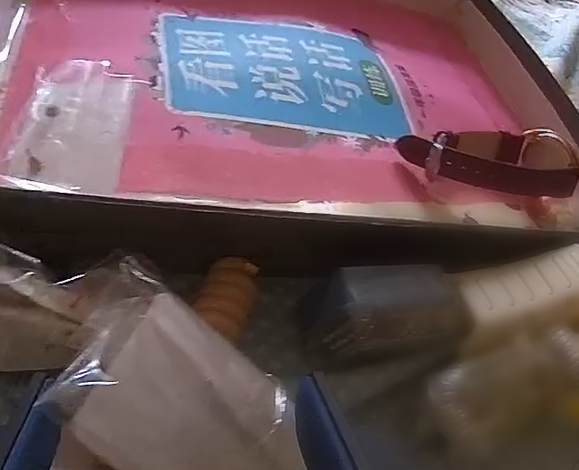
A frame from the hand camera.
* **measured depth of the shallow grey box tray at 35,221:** 13 centimetres.
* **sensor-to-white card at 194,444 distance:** 11 centimetres.
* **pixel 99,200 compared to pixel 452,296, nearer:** Pixel 99,200.
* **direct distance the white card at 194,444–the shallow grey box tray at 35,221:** 7 centimetres.
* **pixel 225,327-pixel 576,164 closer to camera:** Pixel 225,327.
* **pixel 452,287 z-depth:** 17 centimetres.
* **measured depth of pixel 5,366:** 12 centimetres.
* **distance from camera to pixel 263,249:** 16 centimetres.
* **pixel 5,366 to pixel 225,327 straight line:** 6 centimetres.
